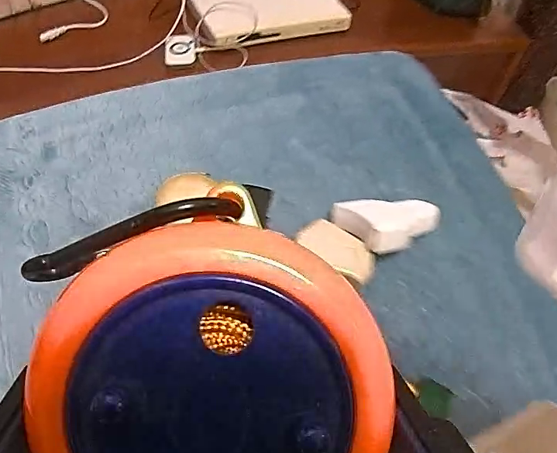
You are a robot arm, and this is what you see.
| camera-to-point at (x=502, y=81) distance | 127.2 cm |
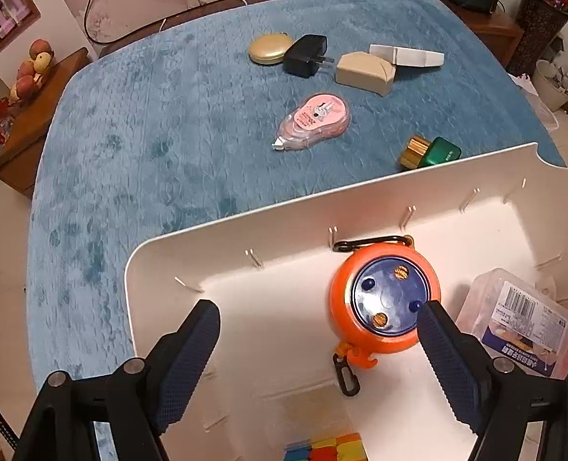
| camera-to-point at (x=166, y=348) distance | 8.1 cm |
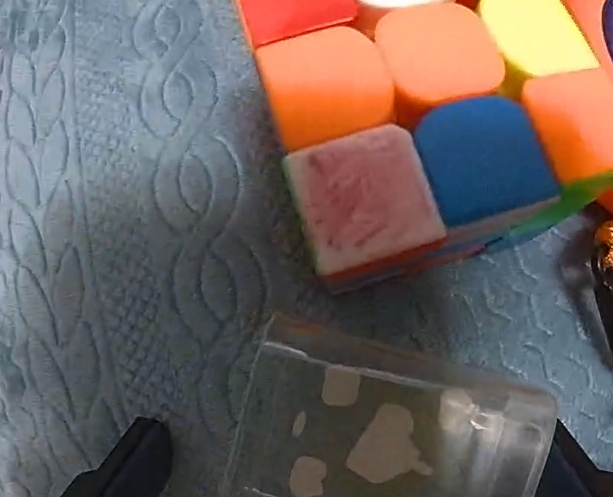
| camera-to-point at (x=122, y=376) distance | 10.9 cm |
